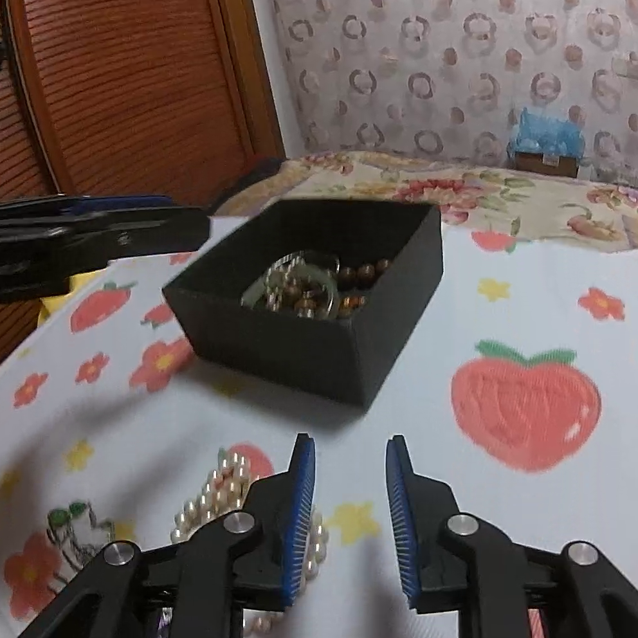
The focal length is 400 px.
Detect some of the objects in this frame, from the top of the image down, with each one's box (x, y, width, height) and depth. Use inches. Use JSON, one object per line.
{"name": "black box", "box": [163, 199, 279, 208], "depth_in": 6.8}
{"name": "pearl necklace", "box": [170, 450, 159, 187], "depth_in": 6.7}

